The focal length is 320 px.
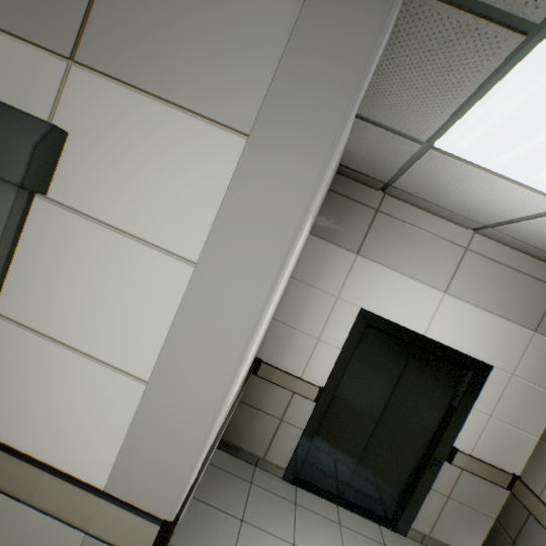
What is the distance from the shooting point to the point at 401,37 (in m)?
1.38

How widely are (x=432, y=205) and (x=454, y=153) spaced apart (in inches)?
43.8

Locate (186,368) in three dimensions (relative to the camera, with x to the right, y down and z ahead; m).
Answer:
(-0.32, 0.36, 1.21)

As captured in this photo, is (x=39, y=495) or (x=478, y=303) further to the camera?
(x=478, y=303)

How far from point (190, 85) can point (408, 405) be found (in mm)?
3627

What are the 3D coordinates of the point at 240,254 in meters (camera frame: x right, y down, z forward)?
(-0.11, -0.06, 1.18)

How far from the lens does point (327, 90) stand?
114cm

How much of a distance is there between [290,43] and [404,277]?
272cm

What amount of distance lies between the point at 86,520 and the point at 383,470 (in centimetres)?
330

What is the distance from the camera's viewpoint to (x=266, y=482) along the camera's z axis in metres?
3.36

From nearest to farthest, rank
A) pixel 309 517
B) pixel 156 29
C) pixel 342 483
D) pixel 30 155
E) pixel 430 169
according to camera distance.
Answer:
pixel 30 155, pixel 156 29, pixel 430 169, pixel 309 517, pixel 342 483

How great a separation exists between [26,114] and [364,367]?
340cm

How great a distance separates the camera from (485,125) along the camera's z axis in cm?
165

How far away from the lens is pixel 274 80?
3.81 feet

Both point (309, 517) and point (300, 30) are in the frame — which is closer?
point (300, 30)

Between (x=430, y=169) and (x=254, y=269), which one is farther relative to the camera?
(x=430, y=169)

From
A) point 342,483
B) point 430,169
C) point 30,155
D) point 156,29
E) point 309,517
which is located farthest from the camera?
point 342,483

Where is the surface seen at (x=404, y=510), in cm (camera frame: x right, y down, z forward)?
(145, 260, 337)

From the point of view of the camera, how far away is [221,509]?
280 cm

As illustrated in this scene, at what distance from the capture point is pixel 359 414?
11.6 feet

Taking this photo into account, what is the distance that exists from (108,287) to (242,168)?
2.22 feet

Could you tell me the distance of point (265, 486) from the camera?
3293 mm

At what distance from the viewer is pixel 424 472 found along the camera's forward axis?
11.0ft
